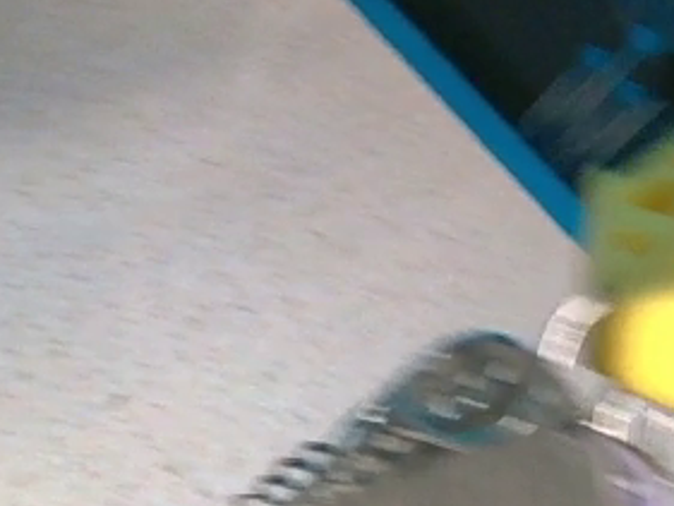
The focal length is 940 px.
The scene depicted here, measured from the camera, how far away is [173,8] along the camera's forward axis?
65.7cm

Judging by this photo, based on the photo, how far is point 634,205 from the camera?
0.530 ft

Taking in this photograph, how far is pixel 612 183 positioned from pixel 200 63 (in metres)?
0.51

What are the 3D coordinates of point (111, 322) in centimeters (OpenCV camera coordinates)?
(-11.8, 3.6, 48.7)

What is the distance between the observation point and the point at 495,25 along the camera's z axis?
776 mm

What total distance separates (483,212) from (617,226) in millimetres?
545

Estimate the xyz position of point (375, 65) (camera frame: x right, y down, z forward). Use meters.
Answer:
(0.030, -0.150, 0.741)

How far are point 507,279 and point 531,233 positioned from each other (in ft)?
0.20

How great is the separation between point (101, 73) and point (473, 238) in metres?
0.28

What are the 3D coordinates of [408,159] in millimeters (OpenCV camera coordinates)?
(53, -70, 691)

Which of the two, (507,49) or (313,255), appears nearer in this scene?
(313,255)

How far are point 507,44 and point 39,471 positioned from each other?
0.52 m

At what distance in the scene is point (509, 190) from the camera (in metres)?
0.73

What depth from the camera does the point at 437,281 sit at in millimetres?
630

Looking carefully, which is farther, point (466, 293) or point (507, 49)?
point (507, 49)

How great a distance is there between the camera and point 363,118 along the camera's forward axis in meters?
0.69

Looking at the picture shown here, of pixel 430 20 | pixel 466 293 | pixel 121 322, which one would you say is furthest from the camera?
pixel 430 20

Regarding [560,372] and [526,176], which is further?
[526,176]

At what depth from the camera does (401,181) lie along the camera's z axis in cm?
67.2

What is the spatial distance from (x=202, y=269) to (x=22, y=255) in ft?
0.34

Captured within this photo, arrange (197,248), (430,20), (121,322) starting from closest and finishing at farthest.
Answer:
(121,322), (197,248), (430,20)

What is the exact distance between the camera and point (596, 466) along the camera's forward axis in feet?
0.48

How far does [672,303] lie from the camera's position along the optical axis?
140 mm
